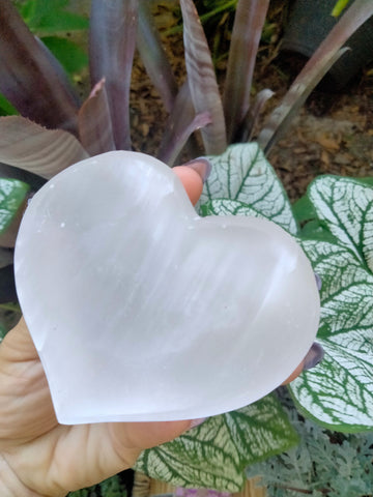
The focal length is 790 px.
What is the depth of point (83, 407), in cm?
27.1
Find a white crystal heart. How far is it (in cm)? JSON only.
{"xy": [155, 296], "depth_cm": 26.8}
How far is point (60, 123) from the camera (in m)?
0.398
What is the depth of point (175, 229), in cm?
27.2
